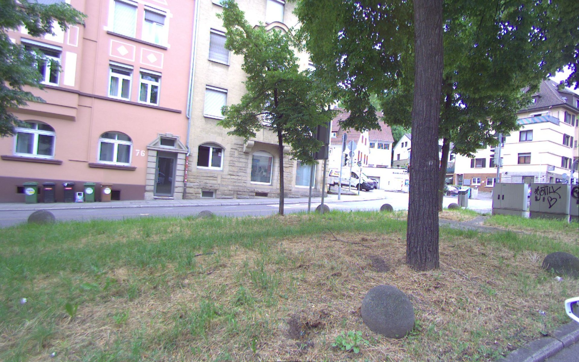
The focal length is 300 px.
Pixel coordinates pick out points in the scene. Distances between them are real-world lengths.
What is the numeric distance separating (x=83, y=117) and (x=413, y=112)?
15728 mm

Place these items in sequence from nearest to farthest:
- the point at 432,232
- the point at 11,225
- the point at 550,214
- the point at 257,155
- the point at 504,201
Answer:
the point at 11,225
the point at 432,232
the point at 550,214
the point at 504,201
the point at 257,155

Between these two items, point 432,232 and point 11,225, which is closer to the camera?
point 11,225

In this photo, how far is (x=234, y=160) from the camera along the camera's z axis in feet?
60.0

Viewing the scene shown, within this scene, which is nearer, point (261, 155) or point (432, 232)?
point (432, 232)

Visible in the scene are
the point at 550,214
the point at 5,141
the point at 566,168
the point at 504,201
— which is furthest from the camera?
the point at 566,168

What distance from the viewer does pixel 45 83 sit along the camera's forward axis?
13.5 m

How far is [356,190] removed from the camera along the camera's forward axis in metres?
28.8

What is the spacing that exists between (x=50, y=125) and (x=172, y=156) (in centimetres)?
541

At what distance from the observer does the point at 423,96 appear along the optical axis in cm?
403

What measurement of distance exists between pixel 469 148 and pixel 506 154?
4058 cm

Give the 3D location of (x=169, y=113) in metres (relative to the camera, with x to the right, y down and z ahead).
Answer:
(-6.72, -3.67, 16.34)

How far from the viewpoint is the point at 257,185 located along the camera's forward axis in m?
19.1

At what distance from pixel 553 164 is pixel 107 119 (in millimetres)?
52819

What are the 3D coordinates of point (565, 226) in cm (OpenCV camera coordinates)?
(763, 115, 827)

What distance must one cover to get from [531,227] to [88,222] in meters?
9.55

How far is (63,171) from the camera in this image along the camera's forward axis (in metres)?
14.1

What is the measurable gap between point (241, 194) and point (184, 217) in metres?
12.6

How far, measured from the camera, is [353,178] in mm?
31012

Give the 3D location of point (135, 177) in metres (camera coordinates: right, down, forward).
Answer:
(-8.22, -0.29, 15.59)

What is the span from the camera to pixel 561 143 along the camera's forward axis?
141ft

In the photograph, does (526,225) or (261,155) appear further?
(261,155)

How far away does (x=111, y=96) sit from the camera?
15.0 m
